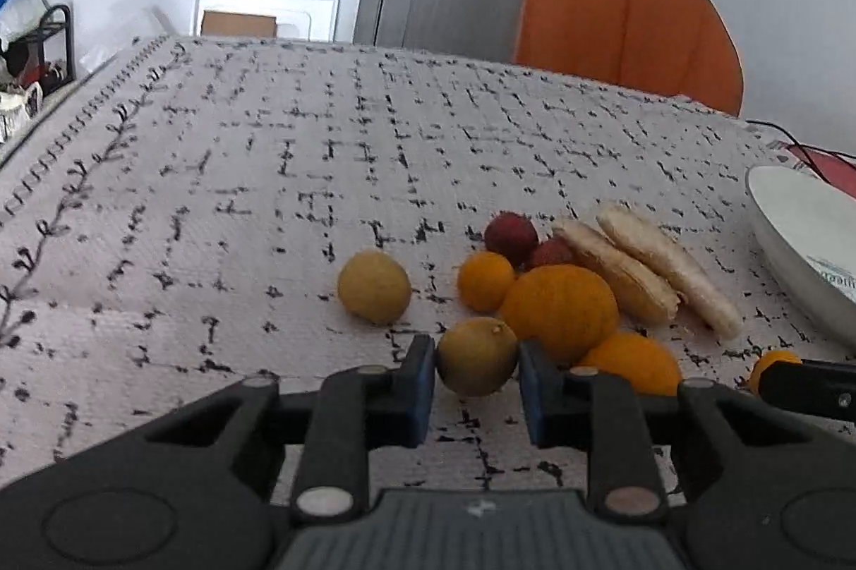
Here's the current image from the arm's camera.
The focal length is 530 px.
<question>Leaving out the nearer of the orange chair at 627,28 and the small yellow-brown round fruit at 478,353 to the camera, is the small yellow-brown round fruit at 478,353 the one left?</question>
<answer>No.</answer>
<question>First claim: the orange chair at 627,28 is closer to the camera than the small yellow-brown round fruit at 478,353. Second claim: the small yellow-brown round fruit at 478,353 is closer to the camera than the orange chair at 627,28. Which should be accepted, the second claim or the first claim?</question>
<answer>The second claim.</answer>
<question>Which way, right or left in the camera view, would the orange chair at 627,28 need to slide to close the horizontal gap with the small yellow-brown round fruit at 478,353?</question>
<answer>Left.</answer>
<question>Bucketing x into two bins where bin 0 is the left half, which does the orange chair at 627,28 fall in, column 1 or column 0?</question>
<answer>Column 1.</answer>
